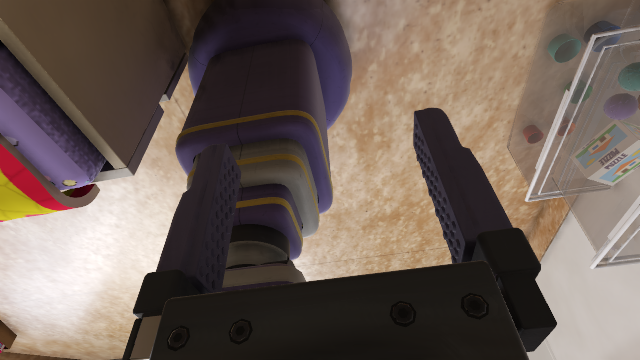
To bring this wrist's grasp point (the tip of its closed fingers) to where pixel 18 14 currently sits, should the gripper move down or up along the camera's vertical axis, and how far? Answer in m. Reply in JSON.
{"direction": "up", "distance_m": 0.214}

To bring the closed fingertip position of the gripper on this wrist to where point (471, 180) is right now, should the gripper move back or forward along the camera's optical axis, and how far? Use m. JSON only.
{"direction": "back", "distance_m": 0.037}

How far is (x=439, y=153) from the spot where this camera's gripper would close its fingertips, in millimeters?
45

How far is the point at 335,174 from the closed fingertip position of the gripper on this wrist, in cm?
125.1

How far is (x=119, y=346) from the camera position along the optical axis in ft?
8.984

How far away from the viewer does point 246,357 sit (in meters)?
0.063

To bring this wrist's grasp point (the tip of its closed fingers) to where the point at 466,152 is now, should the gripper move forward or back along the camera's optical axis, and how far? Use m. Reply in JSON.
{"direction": "back", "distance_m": 0.029}

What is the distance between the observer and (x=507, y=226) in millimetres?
82

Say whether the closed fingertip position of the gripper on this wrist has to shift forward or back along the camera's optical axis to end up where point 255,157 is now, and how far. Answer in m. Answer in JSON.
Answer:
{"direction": "forward", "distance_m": 0.417}

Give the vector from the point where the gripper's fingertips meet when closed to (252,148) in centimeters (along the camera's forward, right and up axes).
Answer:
(43.8, -11.4, 3.9)

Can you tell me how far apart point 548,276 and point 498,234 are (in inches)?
77.30

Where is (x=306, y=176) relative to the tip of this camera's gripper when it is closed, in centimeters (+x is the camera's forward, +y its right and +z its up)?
(43.9, -2.3, -0.8)

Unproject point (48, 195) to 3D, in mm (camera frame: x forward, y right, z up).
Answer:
(575, -461, -26)

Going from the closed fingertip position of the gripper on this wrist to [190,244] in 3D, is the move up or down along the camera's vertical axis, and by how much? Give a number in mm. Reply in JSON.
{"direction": "down", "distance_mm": 32}

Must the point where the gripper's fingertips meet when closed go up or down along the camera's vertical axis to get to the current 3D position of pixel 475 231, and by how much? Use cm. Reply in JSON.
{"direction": "down", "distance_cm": 2.7}

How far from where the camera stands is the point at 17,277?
188.1 centimetres

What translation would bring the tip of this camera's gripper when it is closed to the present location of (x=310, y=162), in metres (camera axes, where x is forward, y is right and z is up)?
(0.484, -0.018, 0.018)

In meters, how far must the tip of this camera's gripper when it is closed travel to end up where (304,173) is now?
0.431

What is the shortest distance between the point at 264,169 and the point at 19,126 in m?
0.360

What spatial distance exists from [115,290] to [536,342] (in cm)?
242.4
